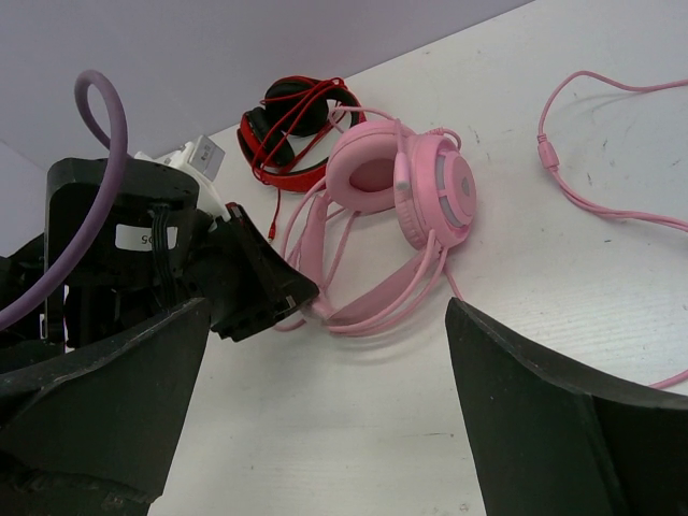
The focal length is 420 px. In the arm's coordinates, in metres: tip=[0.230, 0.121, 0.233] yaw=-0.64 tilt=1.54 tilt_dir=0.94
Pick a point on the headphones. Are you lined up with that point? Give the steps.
Headphones: at (383, 166)
Where the gripper would land if it went straight down: (476, 450)
Offset right in the picture ≈ -0.028 m
Offset up in the picture ≈ 0.256 m
Picture right, in the arm's axes = (cos(yaw), sin(yaw)) = (cos(-0.64), sin(-0.64)) = (0.802, -0.597)
Picture up, in the arm's axes = (-sin(yaw), cos(yaw)) = (0.597, 0.802)
Move = offset right · picture right + offset up · picture up = -0.028 · (0.802, -0.597) + 0.256 · (0.597, 0.802) = (0.130, 0.222) m
Target = tip + move = (0.230, 0.121) + (0.130, 0.222) = (0.360, 0.343) m
Length of the move = √(0.130² + 0.222²) = 0.257 m
Lined up (within 0.02 m)? 0.257 ≥ 0.02, so no
